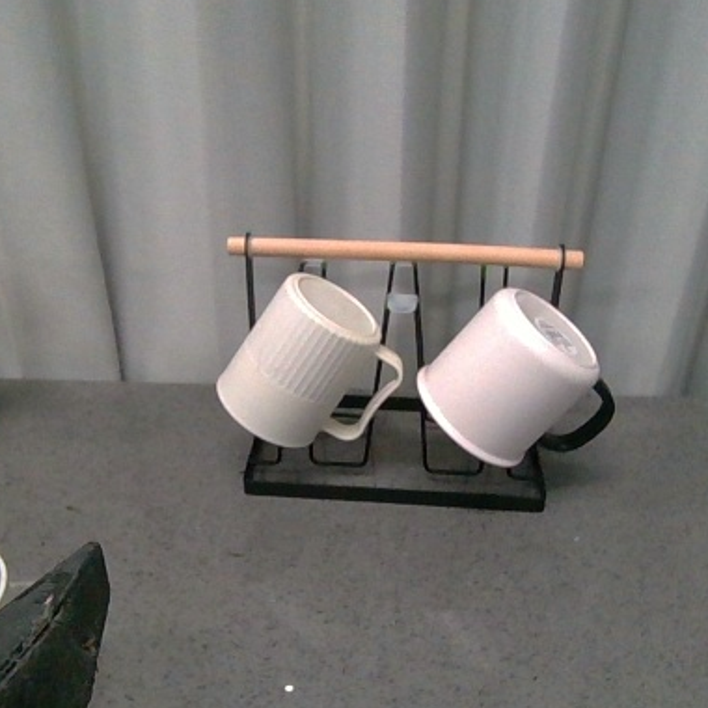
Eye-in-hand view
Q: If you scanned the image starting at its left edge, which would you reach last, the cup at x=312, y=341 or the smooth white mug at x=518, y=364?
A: the smooth white mug
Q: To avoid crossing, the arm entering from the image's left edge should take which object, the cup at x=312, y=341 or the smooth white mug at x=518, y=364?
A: the cup
